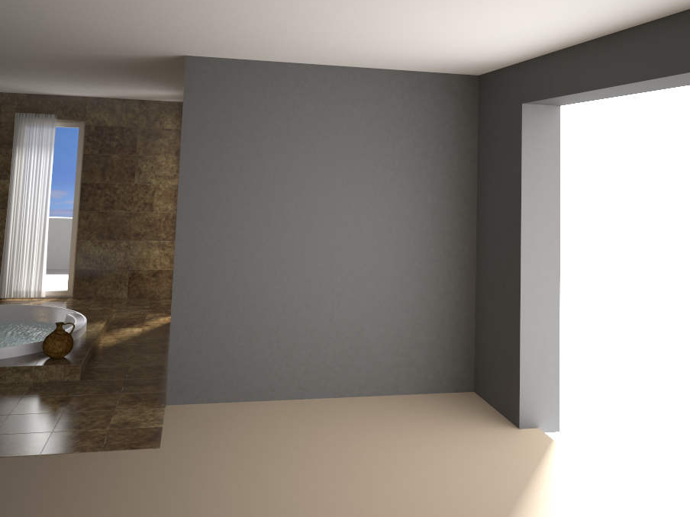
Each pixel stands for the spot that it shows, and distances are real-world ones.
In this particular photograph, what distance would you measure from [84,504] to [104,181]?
17.7 ft

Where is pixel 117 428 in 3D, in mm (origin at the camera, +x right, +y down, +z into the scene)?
(-1447, 1054, 4572)

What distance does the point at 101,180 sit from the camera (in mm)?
8287

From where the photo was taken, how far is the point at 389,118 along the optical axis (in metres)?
5.08

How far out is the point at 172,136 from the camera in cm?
839

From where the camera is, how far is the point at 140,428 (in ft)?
15.1

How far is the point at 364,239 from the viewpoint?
17.0 ft

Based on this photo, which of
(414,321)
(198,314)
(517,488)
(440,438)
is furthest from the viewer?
(414,321)

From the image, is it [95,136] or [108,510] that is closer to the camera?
[108,510]

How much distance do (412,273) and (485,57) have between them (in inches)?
70.5

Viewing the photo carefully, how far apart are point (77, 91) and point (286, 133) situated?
3.89 m

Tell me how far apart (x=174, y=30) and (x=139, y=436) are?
2.53 metres

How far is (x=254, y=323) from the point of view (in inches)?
200

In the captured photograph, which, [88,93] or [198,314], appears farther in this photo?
[88,93]

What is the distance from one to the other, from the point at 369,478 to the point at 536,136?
7.94ft

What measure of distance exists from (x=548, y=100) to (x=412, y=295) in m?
1.87

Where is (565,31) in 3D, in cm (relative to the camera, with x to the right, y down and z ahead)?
(122, -123, 346)

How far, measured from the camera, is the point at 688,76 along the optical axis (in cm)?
306

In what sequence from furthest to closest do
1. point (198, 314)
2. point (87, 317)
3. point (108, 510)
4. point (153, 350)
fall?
point (87, 317), point (153, 350), point (198, 314), point (108, 510)

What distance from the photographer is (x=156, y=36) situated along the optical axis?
13.1 ft

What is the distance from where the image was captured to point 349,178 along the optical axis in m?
5.07

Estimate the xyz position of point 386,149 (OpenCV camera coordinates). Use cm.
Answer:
(33, -84, 511)

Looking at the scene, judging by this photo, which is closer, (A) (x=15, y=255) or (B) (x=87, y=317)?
(B) (x=87, y=317)
